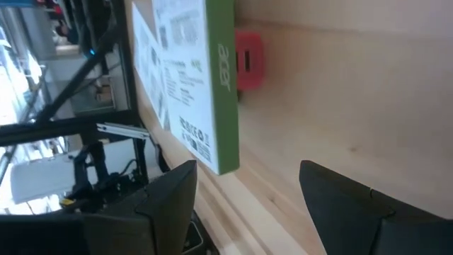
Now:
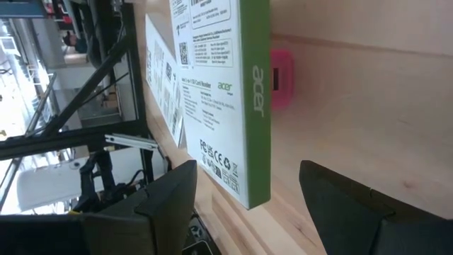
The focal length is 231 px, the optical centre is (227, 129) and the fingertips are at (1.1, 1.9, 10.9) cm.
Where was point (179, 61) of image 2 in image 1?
[160, 44]
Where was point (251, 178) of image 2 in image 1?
[220, 146]
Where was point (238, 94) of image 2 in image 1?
[206, 70]
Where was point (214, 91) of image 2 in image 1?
[188, 69]
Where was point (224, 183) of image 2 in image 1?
[199, 154]
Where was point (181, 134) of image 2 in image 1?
[165, 117]
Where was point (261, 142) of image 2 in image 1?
[228, 114]
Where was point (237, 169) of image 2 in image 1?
[208, 139]
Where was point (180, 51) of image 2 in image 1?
[160, 34]
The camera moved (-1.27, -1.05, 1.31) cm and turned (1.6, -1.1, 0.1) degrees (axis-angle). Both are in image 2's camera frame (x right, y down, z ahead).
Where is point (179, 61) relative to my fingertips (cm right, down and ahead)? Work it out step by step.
Same point in image 1: (160, 44)
Lens distortion: small
Without the rotation = (160, 44) rotated by (-1.6, 1.1, -0.1) degrees = (165, 52)
Shift in x = 165 − 179 = -14 px
Pixels from centre = 165 − 227 = -62 px
Depth = (focal length × move right − pixels from centre × move ahead) ÷ shift = (231 × (-1.27) − (-62) × 1.31) ÷ (-14) = (-293.37 − (-81.22)) ÷ (-14) = -212.15 ÷ (-14) = 15.2 cm
Right of the camera = (x − centre x) × depth ÷ focal length = (179 − 227) × 15.2 ÷ 231 = -3.2 cm
Down from the camera = (y − centre y) × depth ÷ focal length = (61 − 129) × 15.2 ÷ 231 = -4.5 cm
Offset = (right, down, depth) − fingertips = (-3.2, -4.5, 15.2) − (1.1, 1.9, 10.9) = (-4.3, -6.4, 4.3) cm
Between the fingers? no
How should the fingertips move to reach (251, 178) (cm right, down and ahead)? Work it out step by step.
Same point in image 1: (220, 146)
Lens distortion: small
Without the rotation = (220, 146) rotated by (-1.6, 1.1, -0.1) degrees = (224, 153)
Shift in x = 224 − 251 = -27 px
Pixels from centre = 224 − 227 = -3 px
Depth = (focal length × move right − pixels from centre × move ahead) ÷ shift = (231 × (-1.27) − (-3) × 1.31) ÷ (-27) = (-293.37 − (-3.93)) ÷ (-27) = -289.44 ÷ (-27) = 10.7 cm
Right of the camera = (x − centre x) × depth ÷ focal length = (251 − 227) × 10.7 ÷ 231 = 1.1 cm
Down from the camera = (y − centre y) × depth ÷ focal length = (178 − 129) × 10.7 ÷ 231 = 2.3 cm
Offset = (right, down, depth) − fingertips = (1.1, 2.3, 10.7) − (1.1, 1.9, 10.9) = (0.0, 0.4, -0.2) cm
Between the fingers? yes
